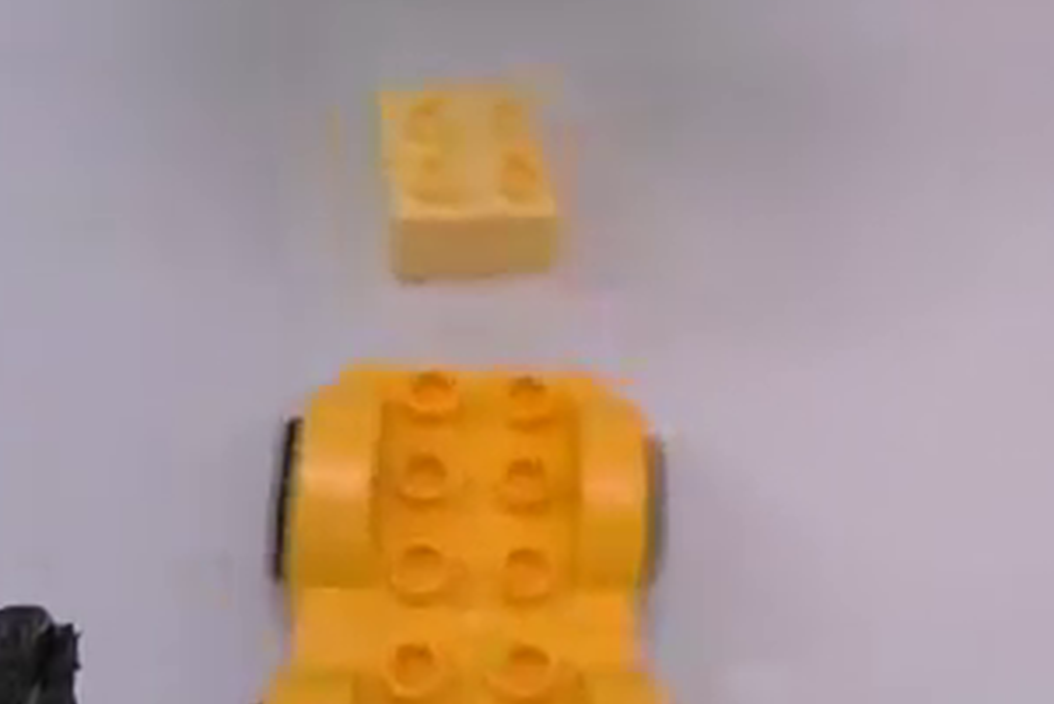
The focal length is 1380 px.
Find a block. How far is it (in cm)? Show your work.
Position in the image: (463, 159)
Endpoints: (462, 86), (478, 275)
Apparent span = sqrt((478 - 462)^2 + (275 - 86)^2) = 190 px
True span: about 3.9 cm
Depth = focal length * true span / apparent span = 1380 * 3.9 / 190 = 28.3 cm
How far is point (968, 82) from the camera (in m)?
0.352
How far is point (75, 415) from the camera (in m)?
0.237
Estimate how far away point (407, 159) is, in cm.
26.6
